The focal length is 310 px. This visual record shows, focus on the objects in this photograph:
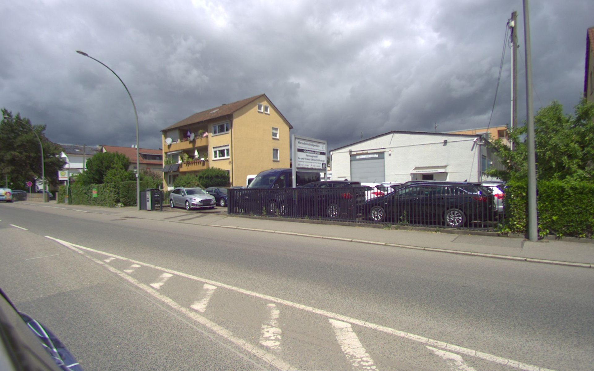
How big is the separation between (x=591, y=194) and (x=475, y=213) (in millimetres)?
2727

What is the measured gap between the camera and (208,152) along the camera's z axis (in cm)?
3633

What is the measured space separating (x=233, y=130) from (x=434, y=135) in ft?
66.6

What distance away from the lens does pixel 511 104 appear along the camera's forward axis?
9.44m

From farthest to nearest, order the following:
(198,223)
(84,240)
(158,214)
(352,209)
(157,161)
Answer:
1. (157,161)
2. (158,214)
3. (198,223)
4. (352,209)
5. (84,240)

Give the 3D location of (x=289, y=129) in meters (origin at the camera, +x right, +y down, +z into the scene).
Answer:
(-0.37, -7.20, 41.53)

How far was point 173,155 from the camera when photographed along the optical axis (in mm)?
41580

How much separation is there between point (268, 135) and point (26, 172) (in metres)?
35.8

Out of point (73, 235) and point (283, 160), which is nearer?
point (73, 235)

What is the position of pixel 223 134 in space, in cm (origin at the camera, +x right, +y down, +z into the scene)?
(-767, -540, 3455)

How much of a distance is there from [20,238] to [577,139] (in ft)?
52.8

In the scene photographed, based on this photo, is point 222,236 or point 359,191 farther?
point 359,191

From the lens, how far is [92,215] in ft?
67.8

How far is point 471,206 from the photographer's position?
9.63 meters

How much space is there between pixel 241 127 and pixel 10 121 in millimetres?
36383

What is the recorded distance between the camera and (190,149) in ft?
129

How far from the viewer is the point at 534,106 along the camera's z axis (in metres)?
7.84

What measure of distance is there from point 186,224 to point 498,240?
39.0 feet

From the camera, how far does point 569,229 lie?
25.0 ft

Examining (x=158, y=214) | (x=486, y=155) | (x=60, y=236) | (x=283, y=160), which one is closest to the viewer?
(x=60, y=236)

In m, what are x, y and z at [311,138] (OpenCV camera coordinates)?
(0.91, -2.14, 14.65)

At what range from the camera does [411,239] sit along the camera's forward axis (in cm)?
857

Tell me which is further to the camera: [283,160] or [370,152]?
[283,160]
